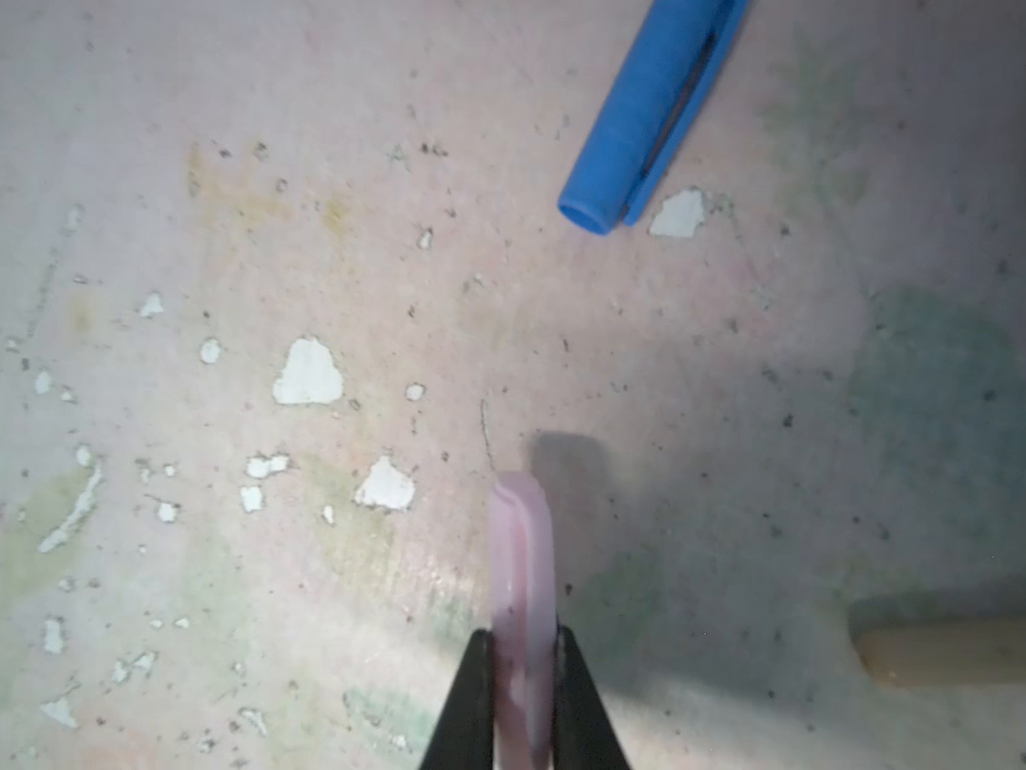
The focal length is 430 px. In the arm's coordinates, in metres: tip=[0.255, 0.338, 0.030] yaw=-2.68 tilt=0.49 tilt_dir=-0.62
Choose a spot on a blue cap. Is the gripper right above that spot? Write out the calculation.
Blue cap: pixel (642, 113)
Going straight down, the gripper lands at: (512, 651)
Error right in the picture ≈ 0.026 m
Error up in the picture ≈ 0.104 m
Picture right, in the arm's axes = (cos(yaw), sin(yaw)) = (cos(-2.68), sin(-2.68)) = (-0.895, -0.445)
Picture up, in the arm's axes = (-sin(yaw), cos(yaw)) = (0.445, -0.895)
Move = error right × picture right + error up × picture up = 0.026 × (-0.895, -0.445) + 0.104 × (0.445, -0.895) = (0.023, -0.105) m
Goal = tip + move = (0.255, 0.338) + (0.023, -0.105) = (0.278, 0.233) m
Length of the move = √(0.023² + (-0.105)²) = 0.107 m
Lined up (within 0.02 m)? 0.107 ≥ 0.02, so no
